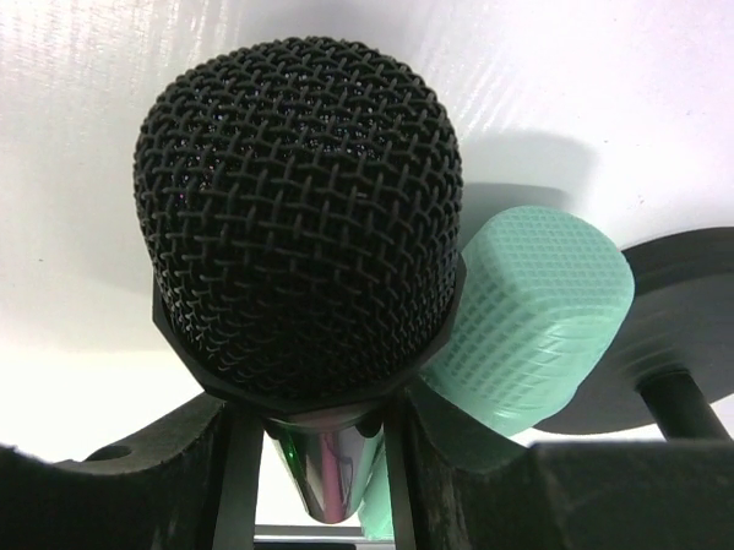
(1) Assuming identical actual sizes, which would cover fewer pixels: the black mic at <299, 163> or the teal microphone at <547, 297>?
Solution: the teal microphone
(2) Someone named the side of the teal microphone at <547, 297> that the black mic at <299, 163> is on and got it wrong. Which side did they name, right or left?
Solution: right
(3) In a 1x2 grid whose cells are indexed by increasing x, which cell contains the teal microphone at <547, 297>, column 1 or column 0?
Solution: column 1
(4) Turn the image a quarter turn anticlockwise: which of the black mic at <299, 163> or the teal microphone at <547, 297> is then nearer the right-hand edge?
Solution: the teal microphone
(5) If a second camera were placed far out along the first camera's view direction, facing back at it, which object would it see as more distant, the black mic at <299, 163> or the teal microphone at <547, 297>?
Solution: the black mic
